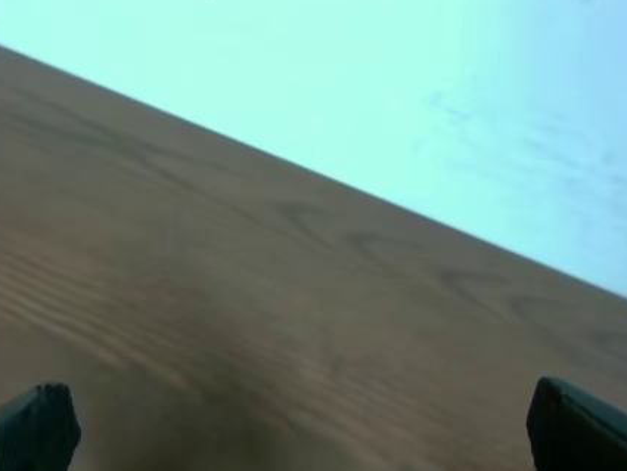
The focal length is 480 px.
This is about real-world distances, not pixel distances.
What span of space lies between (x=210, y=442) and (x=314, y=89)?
0.402 meters

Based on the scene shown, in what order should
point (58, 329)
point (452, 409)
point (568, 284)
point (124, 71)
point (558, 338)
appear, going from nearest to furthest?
point (58, 329) < point (452, 409) < point (558, 338) < point (124, 71) < point (568, 284)

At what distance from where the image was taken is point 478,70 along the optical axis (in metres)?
0.521

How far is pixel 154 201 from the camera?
1.611ft

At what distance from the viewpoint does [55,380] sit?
325 mm

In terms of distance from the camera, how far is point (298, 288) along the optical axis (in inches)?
18.52

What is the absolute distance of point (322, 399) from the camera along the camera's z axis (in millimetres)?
389

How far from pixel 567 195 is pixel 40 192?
1.920ft

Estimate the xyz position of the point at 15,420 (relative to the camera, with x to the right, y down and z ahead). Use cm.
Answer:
(-4.8, 3.0, 7.4)

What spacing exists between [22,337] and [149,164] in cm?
24.7

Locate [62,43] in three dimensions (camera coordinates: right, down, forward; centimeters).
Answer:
(-31.9, -24.4, 59.1)

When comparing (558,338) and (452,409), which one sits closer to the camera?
(452,409)

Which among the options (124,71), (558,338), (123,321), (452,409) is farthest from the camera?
(124,71)

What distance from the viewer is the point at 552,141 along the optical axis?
0.553 meters

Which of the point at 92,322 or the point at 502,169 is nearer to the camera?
the point at 92,322

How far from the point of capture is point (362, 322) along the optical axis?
46.6cm

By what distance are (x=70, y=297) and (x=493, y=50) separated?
0.473 metres

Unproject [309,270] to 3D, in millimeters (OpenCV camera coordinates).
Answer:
(-5, 36, 493)

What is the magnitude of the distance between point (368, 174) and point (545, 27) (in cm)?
24.8

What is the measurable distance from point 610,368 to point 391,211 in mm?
302

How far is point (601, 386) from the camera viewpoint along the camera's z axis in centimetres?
51.7

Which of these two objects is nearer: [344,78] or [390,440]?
[390,440]

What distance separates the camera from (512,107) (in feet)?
1.767
